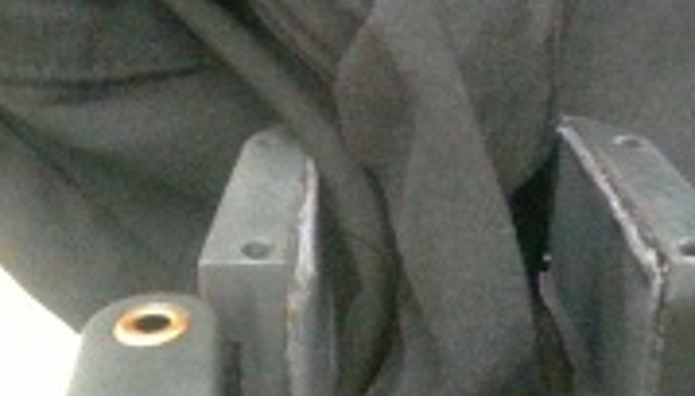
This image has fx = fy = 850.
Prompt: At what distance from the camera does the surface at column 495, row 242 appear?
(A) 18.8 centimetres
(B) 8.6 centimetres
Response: B

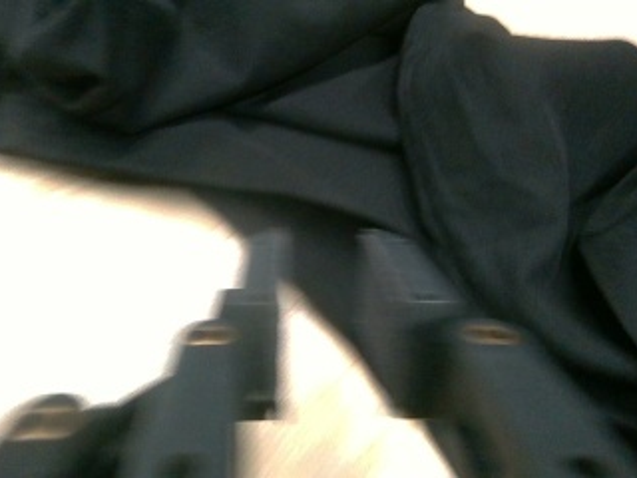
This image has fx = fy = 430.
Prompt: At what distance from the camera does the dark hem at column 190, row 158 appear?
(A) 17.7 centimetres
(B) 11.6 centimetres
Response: A

